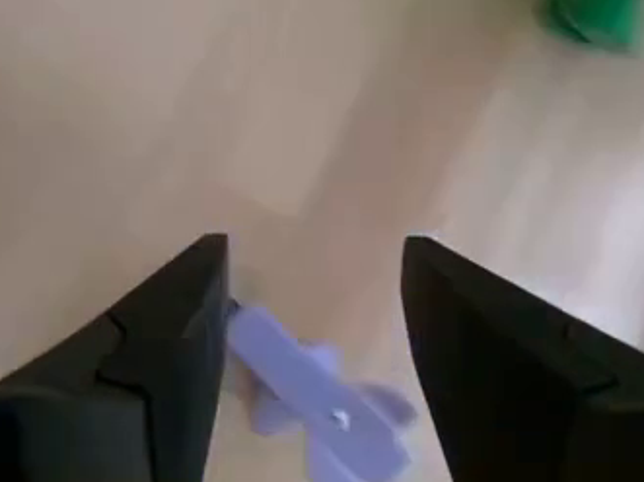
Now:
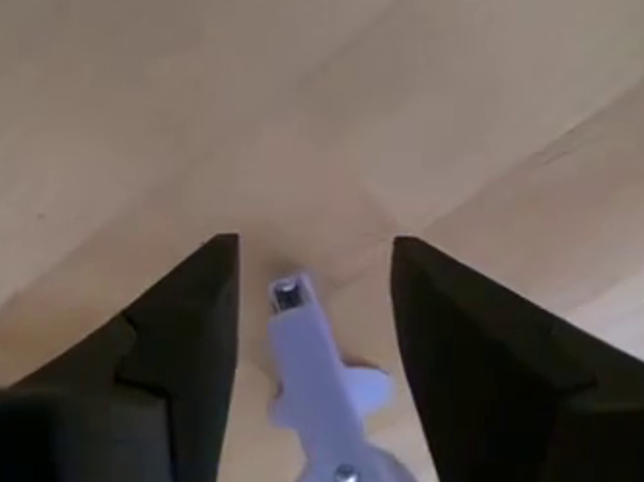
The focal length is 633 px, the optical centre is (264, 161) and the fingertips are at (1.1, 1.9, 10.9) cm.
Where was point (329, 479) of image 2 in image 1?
[326, 425]
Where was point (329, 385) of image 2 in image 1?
[297, 358]
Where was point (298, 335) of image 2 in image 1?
[259, 335]
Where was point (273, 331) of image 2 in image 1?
[237, 332]
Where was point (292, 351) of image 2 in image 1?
[252, 349]
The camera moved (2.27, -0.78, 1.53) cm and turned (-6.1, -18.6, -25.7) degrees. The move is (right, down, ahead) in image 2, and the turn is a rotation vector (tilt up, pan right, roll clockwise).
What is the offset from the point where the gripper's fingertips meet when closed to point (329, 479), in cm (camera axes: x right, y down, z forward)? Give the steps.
Match in image 1: (326, 425)
Lens distortion: small
With the camera's turn undone = (326, 425) rotated by (6.1, 18.6, 25.7) degrees = (420, 409)
Disparity in x = 420 − 329 = 91 px
Pixels from centre = 420 − 264 = 156 px
Depth = (focal length × move right − pixels from centre × move ahead) ÷ disparity = (633 × 2.27 − 156 × 1.53) ÷ 91 = (1436.91 − 238.68) ÷ 91 = 1198.23 ÷ 91 = 13.2 cm
Right of the camera = (x − centre x) × depth ÷ focal length = (329 − 264) × 13.2 ÷ 633 = 1.4 cm
Down from the camera = (y − centre y) × depth ÷ focal length = (479 − 161) × 13.2 ÷ 633 = 6.6 cm
From the fingertips = (right, down, depth) − fingertips = (1.4, 6.6, 13.2) − (1.1, 1.9, 10.9) = (0.3, 4.7, 2.3) cm
Between the fingers? no
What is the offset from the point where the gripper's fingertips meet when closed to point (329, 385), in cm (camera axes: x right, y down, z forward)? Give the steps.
Match in image 1: (297, 358)
Lens distortion: small
With the camera's turn undone = (297, 358) rotated by (6.1, 18.6, 25.7) degrees = (424, 336)
Disparity in x = 424 − 329 = 95 px
Pixels from centre = 424 − 264 = 160 px
Depth = (focal length × move right − pixels from centre × move ahead) ÷ disparity = (633 × 2.27 − 160 × 1.53) ÷ 95 = (1436.91 − 244.8) ÷ 95 = 1192.11 ÷ 95 = 12.5 cm
Right of the camera = (x − centre x) × depth ÷ focal length = (329 − 264) × 12.5 ÷ 633 = 1.3 cm
Down from the camera = (y − centre y) × depth ÷ focal length = (385 − 161) × 12.5 ÷ 633 = 4.4 cm
From the fingertips = (right, down, depth) − fingertips = (1.3, 4.4, 12.5) − (1.1, 1.9, 10.9) = (0.2, 2.5, 1.6) cm
Between the fingers? no
